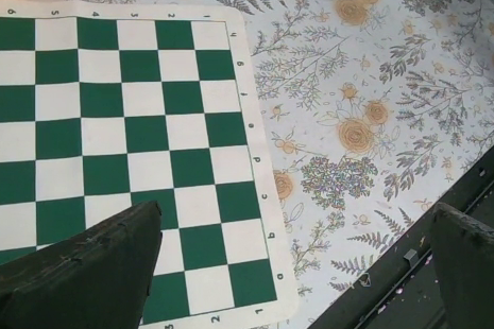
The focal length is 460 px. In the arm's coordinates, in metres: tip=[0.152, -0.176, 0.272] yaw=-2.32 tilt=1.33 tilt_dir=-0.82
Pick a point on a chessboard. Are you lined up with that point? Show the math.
Chessboard: pixel (47, 113)
Going straight down, the gripper lands at: (205, 307)
Error right in the picture ~ -0.154 m
Error up in the picture ~ 0.157 m
Picture right, in the arm's axes = (cos(yaw), sin(yaw)) = (cos(-2.32), sin(-2.32)) = (-0.681, -0.732)
Picture up, in the arm's axes = (-sin(yaw), cos(yaw)) = (0.732, -0.681)
Move = error right * picture right + error up * picture up = -0.154 * (-0.681, -0.732) + 0.157 * (0.732, -0.681) = (0.220, 0.006) m
Target = tip + move = (0.152, -0.176) + (0.220, 0.006) = (0.372, -0.170) m
Length of the move = sqrt(0.220**2 + 0.006**2) = 0.220 m
Lined up (within 0.02 m)? 0.220 >= 0.02, so no
